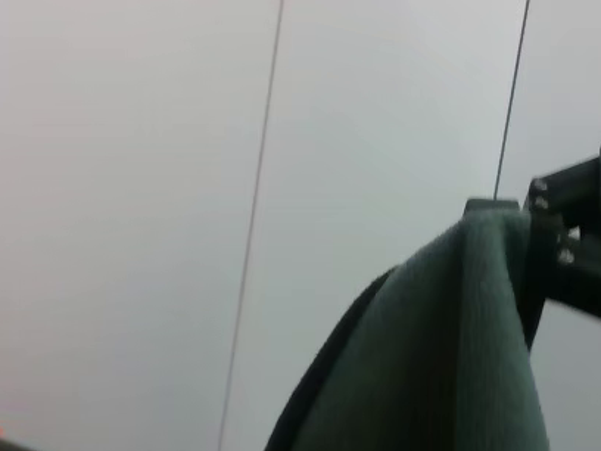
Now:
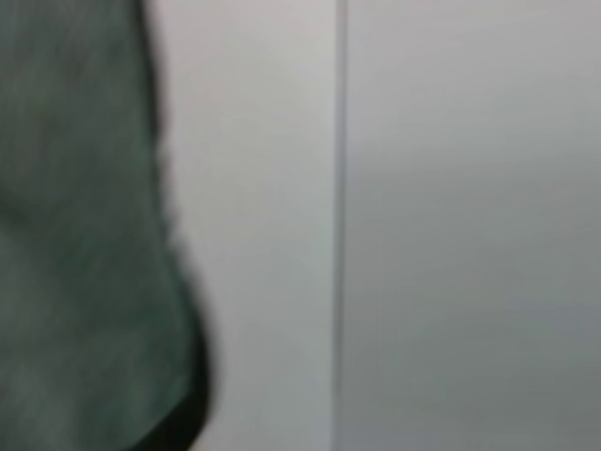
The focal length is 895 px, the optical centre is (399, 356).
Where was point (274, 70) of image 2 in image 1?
[441, 144]
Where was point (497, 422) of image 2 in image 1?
out of view
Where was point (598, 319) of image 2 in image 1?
out of view
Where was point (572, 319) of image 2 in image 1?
out of view
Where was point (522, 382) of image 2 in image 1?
out of view
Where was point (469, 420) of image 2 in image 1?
out of view
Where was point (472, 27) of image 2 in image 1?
out of view
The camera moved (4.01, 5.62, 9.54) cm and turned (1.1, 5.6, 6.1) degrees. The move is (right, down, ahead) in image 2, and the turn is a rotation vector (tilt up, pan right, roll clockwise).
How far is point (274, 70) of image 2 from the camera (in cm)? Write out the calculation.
Match in image 1: (441, 144)
Lens distortion: small
Without the rotation = (441, 144) rotated by (-1.1, -5.6, -6.1) degrees = (332, 163)
Disparity in y = 163 − 70 = 93 px
Pixels from centre = 163 − 356 = -193 px
Depth = (focal length × move down − pixels from centre × move ahead) / disparity = (895 × 5.62 − (-193) × 9.54) / 93 = (5029.9 − (-1841.22)) / 93 = 6871.12 / 93 = 73.9 cm
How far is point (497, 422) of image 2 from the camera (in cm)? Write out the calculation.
Match in image 1: out of view, so can't triangulate
Estimated depth ≈ 79.9 cm
